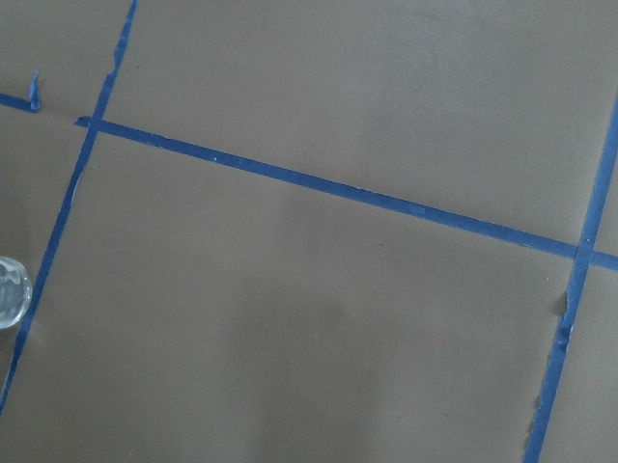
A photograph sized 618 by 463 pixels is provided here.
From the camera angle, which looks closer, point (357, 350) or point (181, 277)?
point (357, 350)

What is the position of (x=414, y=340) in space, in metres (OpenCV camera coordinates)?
(0.078, 0.082, 0.332)

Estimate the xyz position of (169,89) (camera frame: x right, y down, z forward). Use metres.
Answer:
(-0.119, -0.120, 0.379)

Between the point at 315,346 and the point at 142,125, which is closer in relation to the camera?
the point at 315,346

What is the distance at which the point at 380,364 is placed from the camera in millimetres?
333

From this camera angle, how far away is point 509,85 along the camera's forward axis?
0.342 m

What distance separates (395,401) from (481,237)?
0.137m

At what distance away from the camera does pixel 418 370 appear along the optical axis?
1.080 feet

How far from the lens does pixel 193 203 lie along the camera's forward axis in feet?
1.198

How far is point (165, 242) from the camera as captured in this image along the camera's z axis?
36.5 centimetres

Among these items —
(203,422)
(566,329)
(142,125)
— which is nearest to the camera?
(566,329)

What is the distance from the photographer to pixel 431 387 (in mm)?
327

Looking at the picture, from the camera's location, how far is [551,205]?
32.9 centimetres

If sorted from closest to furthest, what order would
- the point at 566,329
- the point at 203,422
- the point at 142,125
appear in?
the point at 566,329 < the point at 203,422 < the point at 142,125

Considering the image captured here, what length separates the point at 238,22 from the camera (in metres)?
0.377

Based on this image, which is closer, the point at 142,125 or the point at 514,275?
the point at 514,275

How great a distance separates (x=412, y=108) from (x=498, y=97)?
0.213 ft

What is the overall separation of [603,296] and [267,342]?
0.247 m

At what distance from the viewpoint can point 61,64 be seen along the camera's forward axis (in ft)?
1.297

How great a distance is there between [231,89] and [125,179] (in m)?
0.117

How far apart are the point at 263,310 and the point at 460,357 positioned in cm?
15.1

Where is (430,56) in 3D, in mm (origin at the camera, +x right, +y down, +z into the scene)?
(95, -137, 353)

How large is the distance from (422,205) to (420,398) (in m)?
0.143
